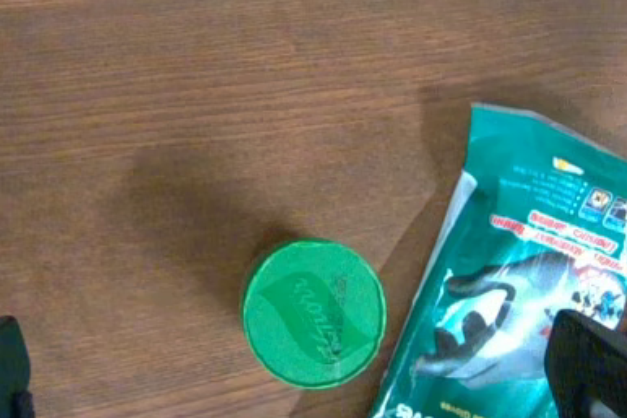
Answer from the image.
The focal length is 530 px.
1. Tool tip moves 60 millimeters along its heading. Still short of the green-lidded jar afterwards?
Yes.
